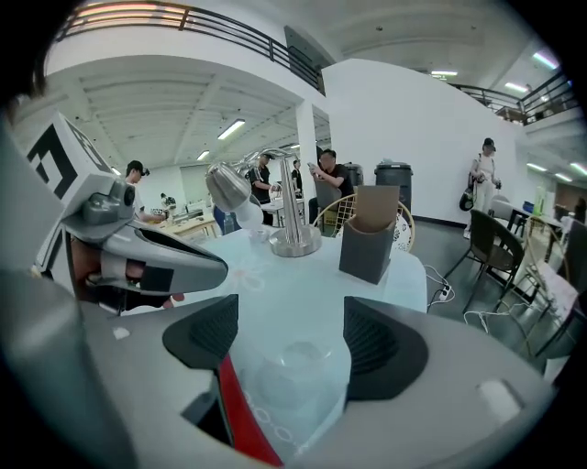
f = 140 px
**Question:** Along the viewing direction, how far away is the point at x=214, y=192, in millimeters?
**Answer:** It's 167 mm away.

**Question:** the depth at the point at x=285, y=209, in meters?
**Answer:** Maybe 0.36 m.

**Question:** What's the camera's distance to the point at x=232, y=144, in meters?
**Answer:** 4.10 m, roughly.

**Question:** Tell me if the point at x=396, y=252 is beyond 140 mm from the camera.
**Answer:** yes

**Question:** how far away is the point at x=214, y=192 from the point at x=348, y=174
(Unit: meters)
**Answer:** Roughly 1.85 m.

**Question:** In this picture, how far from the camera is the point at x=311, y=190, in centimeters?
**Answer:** Roughly 239 cm.

